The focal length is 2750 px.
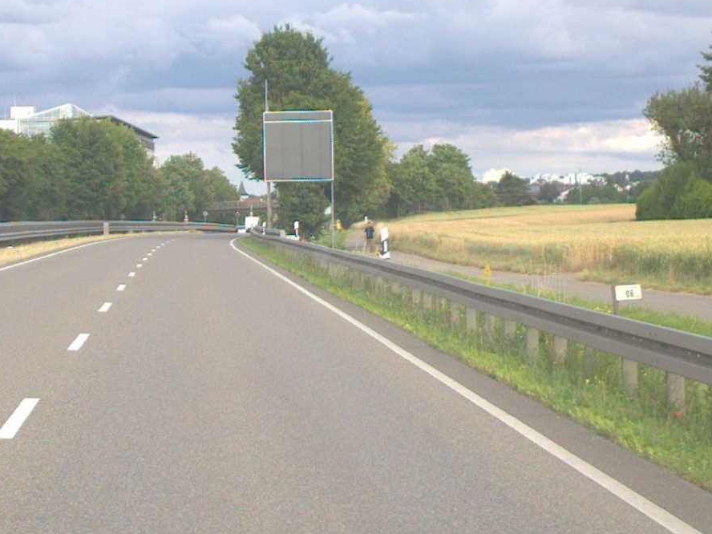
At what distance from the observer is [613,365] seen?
77.4ft

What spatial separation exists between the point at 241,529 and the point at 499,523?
1294 millimetres

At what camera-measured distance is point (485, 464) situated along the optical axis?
16.8 meters

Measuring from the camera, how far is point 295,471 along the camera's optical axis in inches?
641

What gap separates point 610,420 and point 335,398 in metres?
3.28

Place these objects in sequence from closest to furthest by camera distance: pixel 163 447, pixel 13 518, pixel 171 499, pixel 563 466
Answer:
pixel 13 518 → pixel 171 499 → pixel 563 466 → pixel 163 447

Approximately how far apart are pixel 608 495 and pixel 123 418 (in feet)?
20.3

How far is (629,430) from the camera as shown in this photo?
61.7ft

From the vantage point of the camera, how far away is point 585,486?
15.4 meters

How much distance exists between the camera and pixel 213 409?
69.5 ft

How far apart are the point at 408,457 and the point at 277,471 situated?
47.4 inches

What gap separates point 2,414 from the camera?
817 inches

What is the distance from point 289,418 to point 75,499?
18.6 feet

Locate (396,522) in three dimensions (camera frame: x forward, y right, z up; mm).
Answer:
(13617, 201, -1253)

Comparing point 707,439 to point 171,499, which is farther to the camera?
point 707,439

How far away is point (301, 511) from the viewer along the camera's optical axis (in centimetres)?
1408

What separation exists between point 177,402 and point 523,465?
5.99 metres

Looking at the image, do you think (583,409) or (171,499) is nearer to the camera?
(171,499)

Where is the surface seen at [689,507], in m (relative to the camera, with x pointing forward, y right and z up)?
(14.43, 1.73, -1.24)

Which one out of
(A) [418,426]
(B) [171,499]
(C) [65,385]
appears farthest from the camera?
(C) [65,385]

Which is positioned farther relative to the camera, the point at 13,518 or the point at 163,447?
the point at 163,447

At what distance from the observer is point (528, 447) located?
18.0 metres

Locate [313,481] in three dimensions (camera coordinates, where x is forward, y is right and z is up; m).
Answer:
(15.66, -0.25, -1.21)
